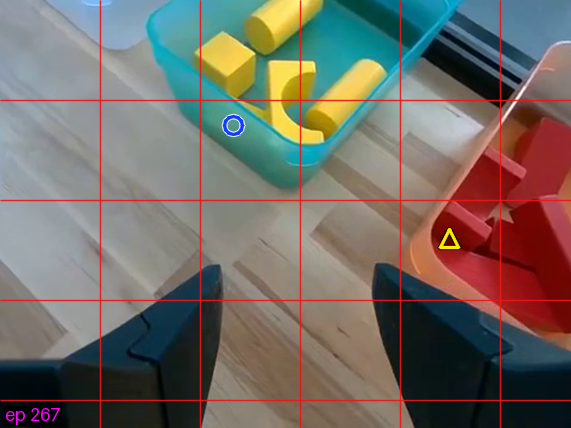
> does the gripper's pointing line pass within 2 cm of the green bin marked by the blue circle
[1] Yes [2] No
2
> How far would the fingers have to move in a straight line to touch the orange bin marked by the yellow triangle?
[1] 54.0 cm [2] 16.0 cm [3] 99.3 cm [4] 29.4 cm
2
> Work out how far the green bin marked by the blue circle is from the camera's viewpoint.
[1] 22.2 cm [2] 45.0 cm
1
